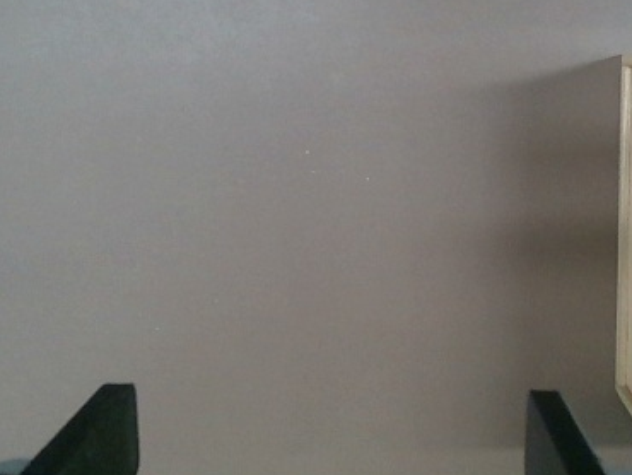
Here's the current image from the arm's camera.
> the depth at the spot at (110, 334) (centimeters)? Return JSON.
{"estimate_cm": 74.6}
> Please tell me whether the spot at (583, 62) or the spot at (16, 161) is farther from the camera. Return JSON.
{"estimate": "spot at (16, 161)"}
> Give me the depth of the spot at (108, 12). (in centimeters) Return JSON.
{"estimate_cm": 65.7}
